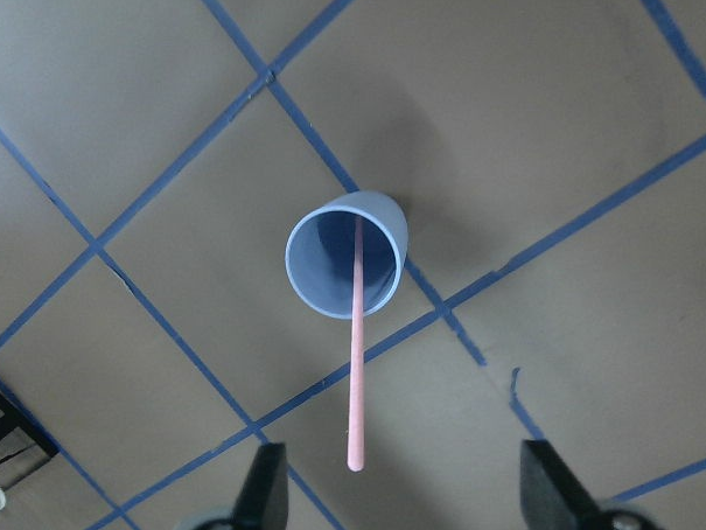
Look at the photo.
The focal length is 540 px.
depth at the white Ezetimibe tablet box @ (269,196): White Ezetimibe tablet box not visible
viewer distance to the spot at pixel (208,55): 0.437 meters
the slim chopstick @ (354,375) vs the spot at pixel (472,144) nearer: The slim chopstick @ (354,375)
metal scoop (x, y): Not found
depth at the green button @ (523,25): Not visible
estimated depth of the spot at pixel (565,44): 0.373 meters
